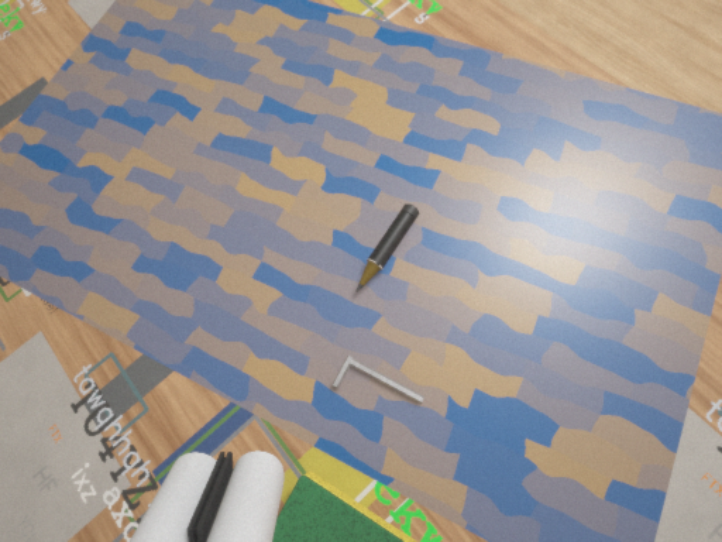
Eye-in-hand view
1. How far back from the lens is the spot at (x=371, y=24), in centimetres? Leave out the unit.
44.7
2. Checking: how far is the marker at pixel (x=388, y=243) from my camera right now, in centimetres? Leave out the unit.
34.9
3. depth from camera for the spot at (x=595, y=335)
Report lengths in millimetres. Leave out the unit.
324
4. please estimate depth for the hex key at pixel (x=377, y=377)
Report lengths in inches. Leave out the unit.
12.8
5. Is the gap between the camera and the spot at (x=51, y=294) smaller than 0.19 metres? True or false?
false
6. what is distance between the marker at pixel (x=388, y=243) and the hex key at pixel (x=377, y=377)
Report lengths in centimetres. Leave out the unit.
10.7
